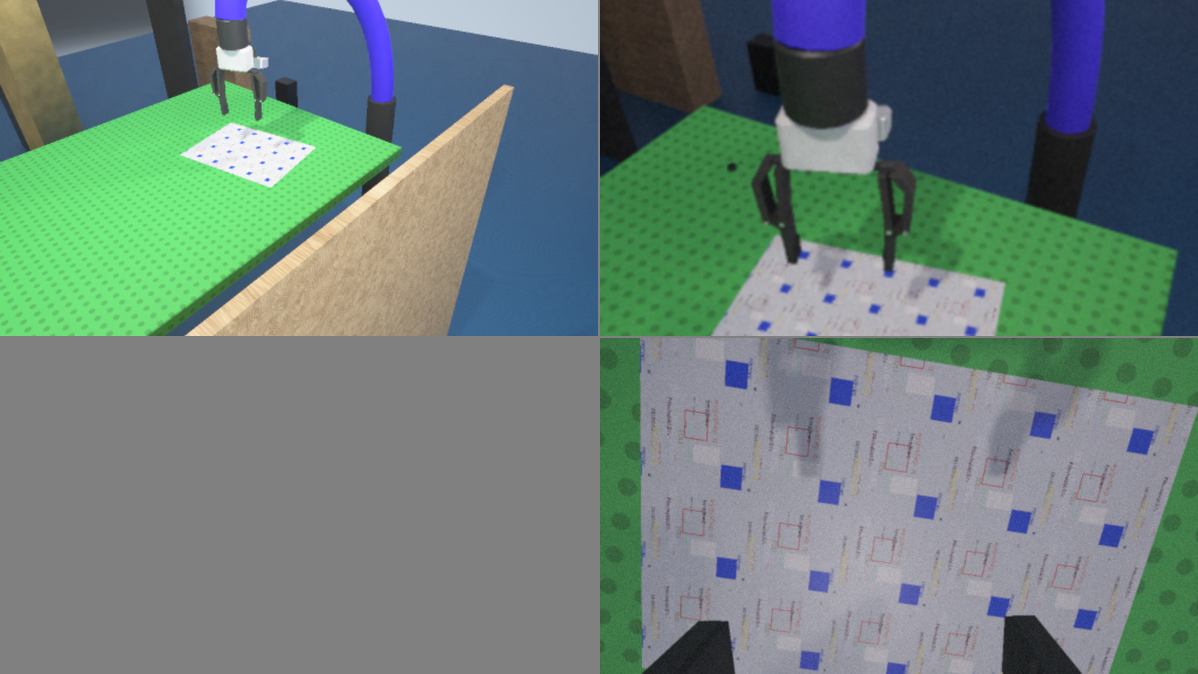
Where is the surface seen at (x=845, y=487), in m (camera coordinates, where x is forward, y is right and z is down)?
(0.207, -0.030, -0.011)

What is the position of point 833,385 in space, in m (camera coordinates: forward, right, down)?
(0.194, -0.035, -0.064)

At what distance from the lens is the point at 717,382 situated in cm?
19.3

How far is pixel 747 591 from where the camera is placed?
221mm

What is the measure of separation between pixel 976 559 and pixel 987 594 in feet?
0.08

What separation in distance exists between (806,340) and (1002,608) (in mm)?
189

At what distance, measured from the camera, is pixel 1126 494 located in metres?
0.21

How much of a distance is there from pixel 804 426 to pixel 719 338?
61 mm

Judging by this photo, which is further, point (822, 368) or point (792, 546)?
point (792, 546)

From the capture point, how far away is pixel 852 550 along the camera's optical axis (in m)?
0.21

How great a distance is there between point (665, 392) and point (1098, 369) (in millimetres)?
230

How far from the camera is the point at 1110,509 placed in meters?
0.21

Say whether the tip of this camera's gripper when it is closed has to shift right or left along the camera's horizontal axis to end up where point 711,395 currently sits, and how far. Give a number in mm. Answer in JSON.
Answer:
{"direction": "left", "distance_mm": 90}

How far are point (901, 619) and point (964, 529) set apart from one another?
0.07 m

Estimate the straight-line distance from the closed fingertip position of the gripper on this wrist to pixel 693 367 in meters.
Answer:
0.17

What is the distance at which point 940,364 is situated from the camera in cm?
19.1

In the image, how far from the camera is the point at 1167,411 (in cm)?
19.8

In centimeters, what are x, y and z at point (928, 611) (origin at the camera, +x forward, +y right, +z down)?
(22.5, 1.9, 6.5)

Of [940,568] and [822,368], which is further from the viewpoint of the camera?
[940,568]

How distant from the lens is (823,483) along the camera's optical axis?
20.6 cm

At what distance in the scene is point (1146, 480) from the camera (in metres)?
0.21

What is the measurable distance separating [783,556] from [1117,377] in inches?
8.27

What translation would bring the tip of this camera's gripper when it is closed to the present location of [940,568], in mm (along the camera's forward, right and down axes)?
(101, 34, -8)
